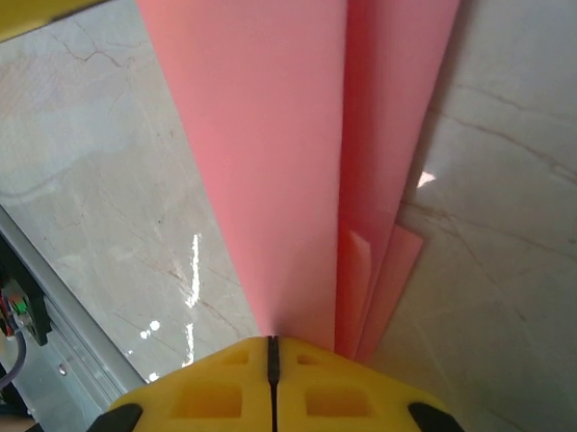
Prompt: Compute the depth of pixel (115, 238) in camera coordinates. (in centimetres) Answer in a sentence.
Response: That's 15.6cm.

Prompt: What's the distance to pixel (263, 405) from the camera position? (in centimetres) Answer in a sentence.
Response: Pixel (263, 405) sits about 6.3cm away.

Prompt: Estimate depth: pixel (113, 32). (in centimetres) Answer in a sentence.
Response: That's 10.4cm.

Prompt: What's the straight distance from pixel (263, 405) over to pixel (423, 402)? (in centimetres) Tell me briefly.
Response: Close to 2.4cm.

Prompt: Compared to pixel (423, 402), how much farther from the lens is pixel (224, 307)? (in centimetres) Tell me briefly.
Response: About 5.6cm further away.

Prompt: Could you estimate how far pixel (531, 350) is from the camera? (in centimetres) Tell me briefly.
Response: About 6.4cm.

